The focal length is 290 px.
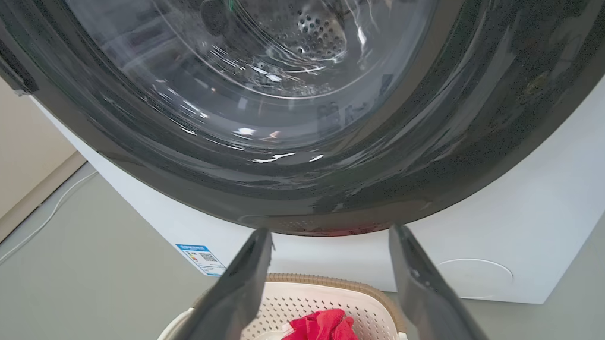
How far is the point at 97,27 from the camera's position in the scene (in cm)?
28.6

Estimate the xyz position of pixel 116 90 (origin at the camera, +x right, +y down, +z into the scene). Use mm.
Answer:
(-188, -81, 313)

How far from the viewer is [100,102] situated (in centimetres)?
31.1

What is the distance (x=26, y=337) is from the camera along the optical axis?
2.057 feet

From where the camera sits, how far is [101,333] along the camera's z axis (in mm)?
577

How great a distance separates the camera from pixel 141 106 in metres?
0.32

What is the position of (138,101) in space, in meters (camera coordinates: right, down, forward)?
(-0.169, -0.070, 0.319)

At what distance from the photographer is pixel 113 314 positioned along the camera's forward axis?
0.60 meters

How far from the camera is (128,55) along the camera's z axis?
1.003ft

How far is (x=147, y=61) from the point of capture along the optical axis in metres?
0.31

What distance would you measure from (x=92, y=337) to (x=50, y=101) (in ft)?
1.65

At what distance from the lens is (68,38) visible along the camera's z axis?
0.29m

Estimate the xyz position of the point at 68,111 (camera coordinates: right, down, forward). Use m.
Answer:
(-0.239, -0.060, 0.315)
